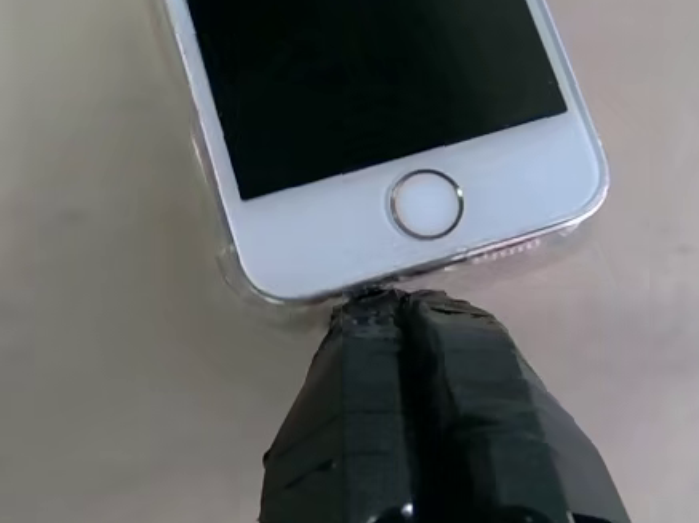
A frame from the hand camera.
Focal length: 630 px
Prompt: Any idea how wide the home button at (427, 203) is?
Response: 0.011 m.

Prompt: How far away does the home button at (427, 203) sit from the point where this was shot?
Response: 0.098 m.

